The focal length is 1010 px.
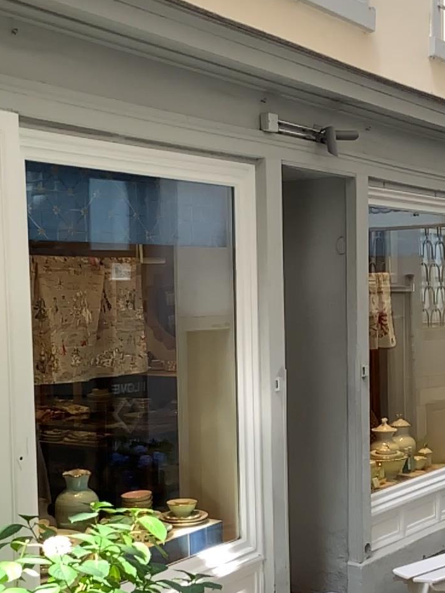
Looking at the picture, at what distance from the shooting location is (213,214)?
4.92 m

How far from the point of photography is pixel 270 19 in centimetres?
493

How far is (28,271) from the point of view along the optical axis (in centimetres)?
392

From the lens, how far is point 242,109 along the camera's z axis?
16.1ft

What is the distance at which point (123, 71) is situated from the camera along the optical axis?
4.24m

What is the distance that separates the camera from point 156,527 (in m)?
3.16

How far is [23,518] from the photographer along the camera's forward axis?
11.6ft

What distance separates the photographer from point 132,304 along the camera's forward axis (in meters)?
4.86

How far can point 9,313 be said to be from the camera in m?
3.74
